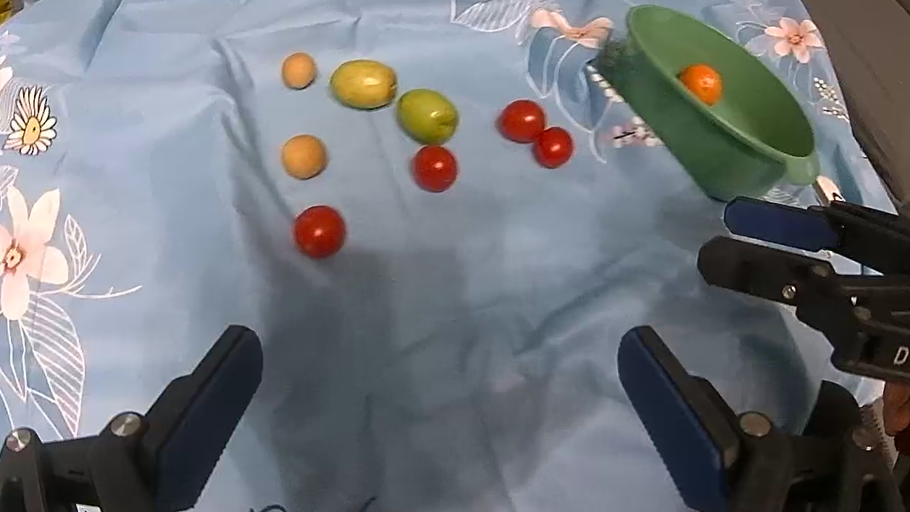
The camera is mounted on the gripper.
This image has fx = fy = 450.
- Considering only width, is the dark red tomato at pixel x=321, y=230 too wide to pass between fingers opened to 66 mm? Answer in JSON.
- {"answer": false}
- The location of the light blue floral cloth at pixel x=442, y=473: how do I move the dark red tomato at pixel x=321, y=230 there, using the camera's left/right, up/down and forward/back? Use mm. Use signs: + is right and up and forward. Answer in JSON.
- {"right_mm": 61, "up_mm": -95, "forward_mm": -60}
